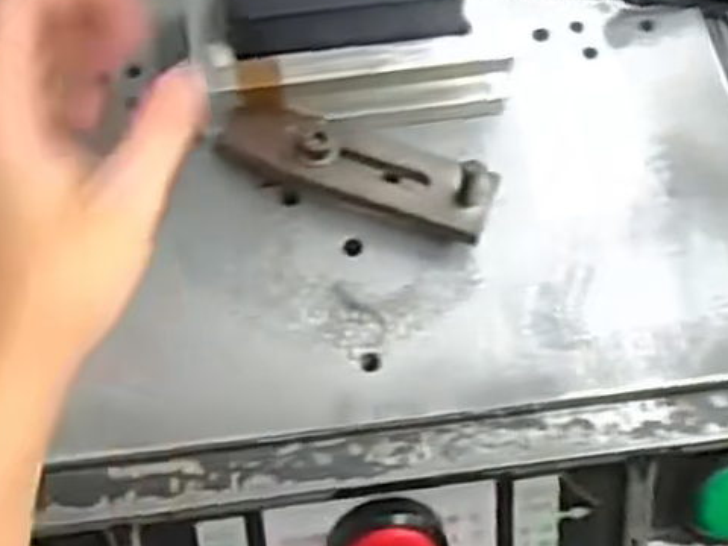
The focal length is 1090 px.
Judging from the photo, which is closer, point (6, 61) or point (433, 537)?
point (6, 61)

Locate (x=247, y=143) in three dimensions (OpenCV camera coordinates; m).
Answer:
(-0.047, -0.053, 0.441)

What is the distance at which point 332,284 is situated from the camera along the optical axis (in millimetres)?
432

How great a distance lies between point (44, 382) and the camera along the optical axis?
32.2 centimetres

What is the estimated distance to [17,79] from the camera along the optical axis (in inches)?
12.76

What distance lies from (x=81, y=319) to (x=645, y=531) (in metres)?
0.236

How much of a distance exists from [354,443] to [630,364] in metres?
0.109

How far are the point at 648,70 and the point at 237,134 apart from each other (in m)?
0.188

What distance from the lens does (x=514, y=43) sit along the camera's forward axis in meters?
0.487

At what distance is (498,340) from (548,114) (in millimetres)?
109

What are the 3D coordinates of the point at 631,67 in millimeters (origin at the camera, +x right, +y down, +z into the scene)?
(121, -93, 484)

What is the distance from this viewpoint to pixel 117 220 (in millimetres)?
331

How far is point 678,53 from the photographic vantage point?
0.488m

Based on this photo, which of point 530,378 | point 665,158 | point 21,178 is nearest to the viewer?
point 21,178

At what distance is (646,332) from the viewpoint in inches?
16.67

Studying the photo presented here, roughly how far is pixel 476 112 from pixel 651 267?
0.098m

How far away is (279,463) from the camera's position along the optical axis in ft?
1.335

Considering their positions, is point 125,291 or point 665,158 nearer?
point 125,291

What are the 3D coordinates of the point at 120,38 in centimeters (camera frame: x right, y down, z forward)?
(-8.4, -8.0, 36.8)

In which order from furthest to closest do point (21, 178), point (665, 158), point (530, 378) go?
point (665, 158), point (530, 378), point (21, 178)

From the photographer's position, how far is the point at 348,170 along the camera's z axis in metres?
0.430

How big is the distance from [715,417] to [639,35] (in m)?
0.180

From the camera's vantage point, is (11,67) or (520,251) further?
(520,251)
